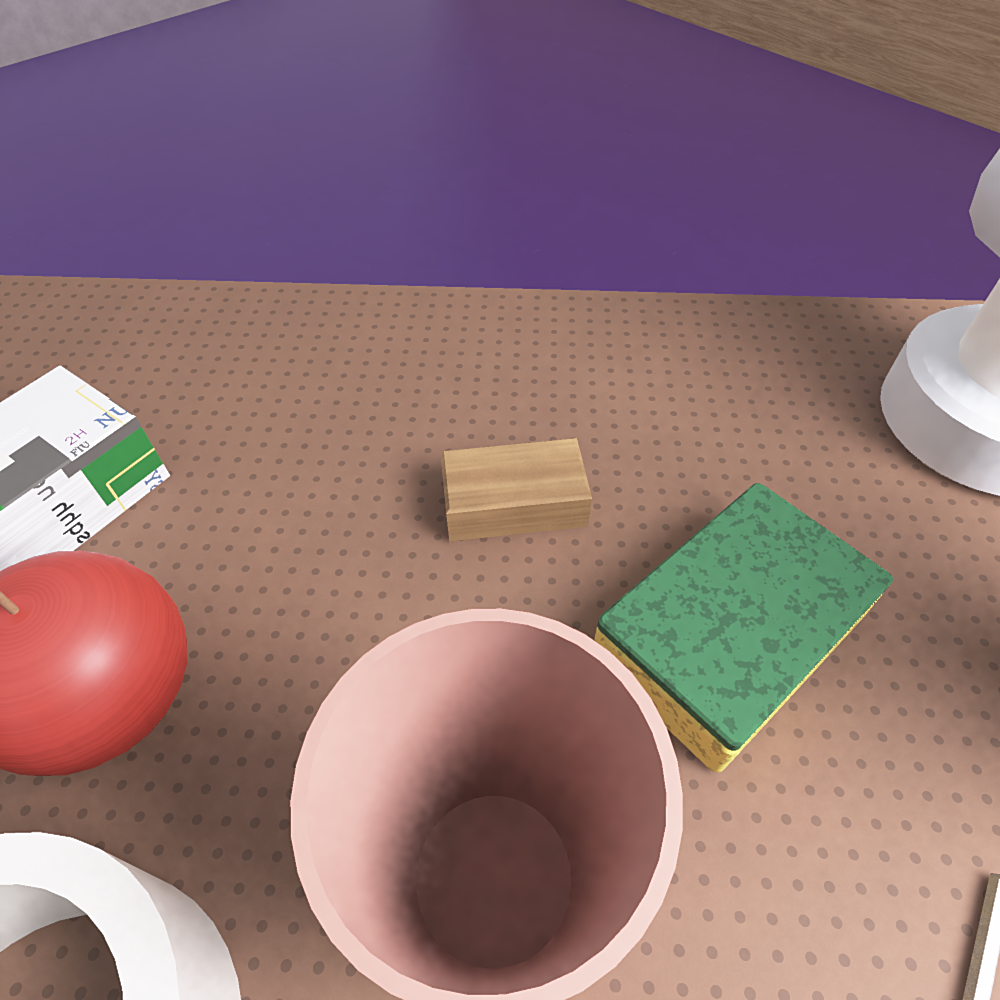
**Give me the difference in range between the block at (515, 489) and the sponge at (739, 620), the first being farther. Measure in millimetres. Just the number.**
42

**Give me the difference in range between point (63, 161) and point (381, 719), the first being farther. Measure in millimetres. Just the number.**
2111

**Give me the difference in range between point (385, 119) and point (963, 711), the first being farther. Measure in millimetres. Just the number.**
2187

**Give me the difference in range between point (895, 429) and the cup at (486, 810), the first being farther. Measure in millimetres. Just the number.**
94

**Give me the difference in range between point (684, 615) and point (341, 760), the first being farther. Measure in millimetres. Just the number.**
85

